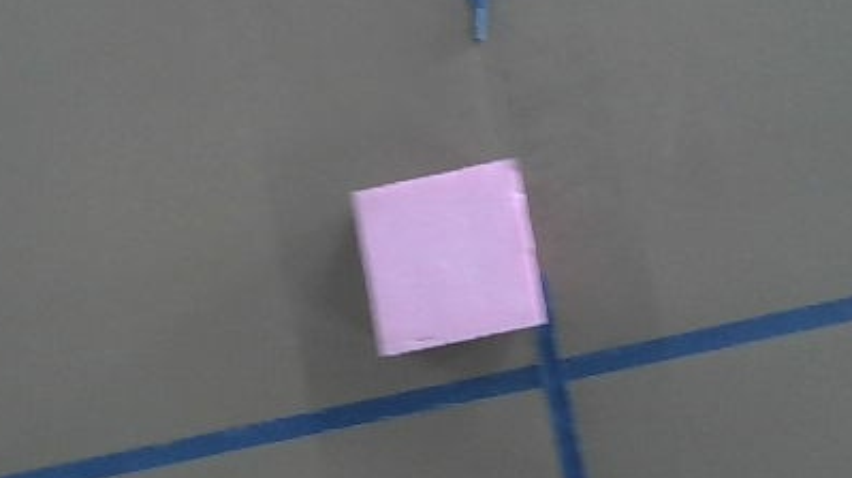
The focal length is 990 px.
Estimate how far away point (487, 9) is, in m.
0.427
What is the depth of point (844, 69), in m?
0.416
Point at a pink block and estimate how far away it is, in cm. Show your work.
Location: (445, 240)
Edges: (365, 274), (533, 240)
Apparent size = √((533 - 365)² + (274 - 240)²) = 171 px
Real size ≈ 6.3 cm
Distance from the camera = focal length × real size / apparent size = 990 × 6.3 / 171 = 36.5 cm
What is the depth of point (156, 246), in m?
0.430
